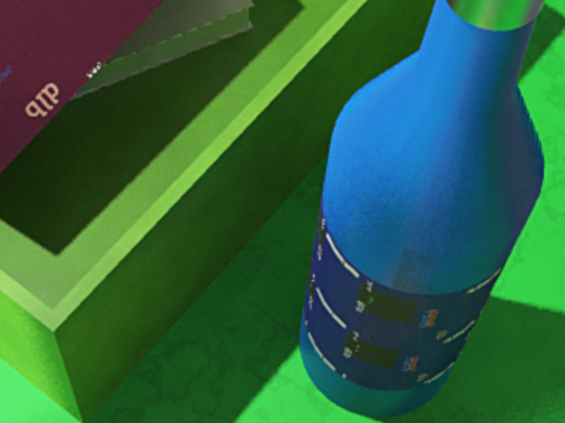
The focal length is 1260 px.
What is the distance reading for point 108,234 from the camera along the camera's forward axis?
623mm

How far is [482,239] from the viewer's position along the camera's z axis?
16.65 inches

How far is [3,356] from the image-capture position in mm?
585

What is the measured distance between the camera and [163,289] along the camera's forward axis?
55.8cm

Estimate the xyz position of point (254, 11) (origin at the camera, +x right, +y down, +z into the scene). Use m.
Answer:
(-0.015, -0.109, 0.687)

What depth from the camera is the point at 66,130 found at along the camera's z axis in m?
0.648

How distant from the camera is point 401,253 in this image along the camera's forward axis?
430 millimetres

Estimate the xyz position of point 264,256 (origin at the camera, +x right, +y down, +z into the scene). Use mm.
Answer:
(-9, 23, 625)

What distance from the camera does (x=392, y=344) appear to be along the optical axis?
503mm

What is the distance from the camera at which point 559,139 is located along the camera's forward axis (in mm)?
664

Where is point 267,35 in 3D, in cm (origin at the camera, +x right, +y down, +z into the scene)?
(-0.8, -9.5, 68.1)

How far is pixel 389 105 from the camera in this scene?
1.332 feet
